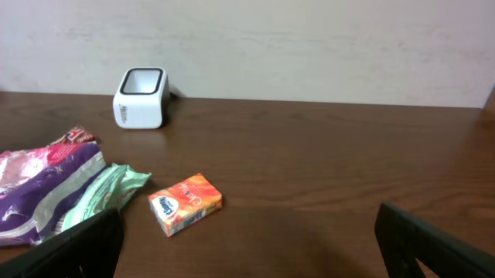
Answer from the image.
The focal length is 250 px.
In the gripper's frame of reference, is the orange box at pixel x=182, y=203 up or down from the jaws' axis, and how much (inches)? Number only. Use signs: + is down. 4.5
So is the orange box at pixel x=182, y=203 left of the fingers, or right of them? left
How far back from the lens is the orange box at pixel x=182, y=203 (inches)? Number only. 11.2
